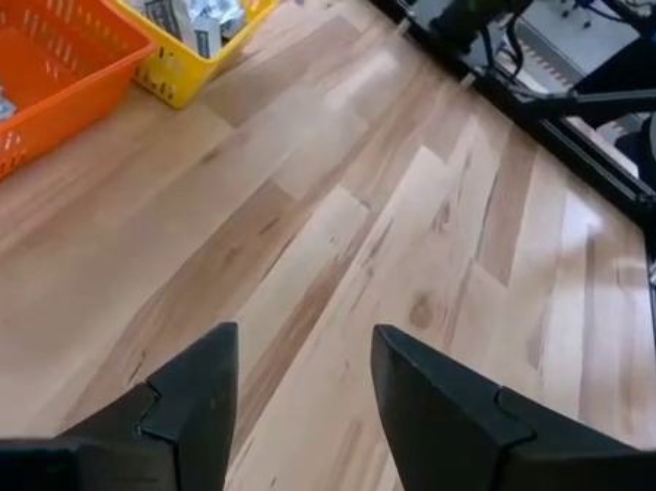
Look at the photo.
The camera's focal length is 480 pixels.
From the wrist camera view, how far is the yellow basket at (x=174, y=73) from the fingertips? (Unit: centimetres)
26.7
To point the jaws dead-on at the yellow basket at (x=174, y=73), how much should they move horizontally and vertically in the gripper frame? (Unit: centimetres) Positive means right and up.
[-6.9, 6.9]
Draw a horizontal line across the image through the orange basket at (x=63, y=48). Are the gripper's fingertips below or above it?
below
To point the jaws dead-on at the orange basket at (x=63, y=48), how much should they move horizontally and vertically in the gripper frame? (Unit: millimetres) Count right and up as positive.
[-142, 85]
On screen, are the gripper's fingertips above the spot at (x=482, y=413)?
yes
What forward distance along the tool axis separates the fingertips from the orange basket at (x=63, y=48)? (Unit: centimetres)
24.6
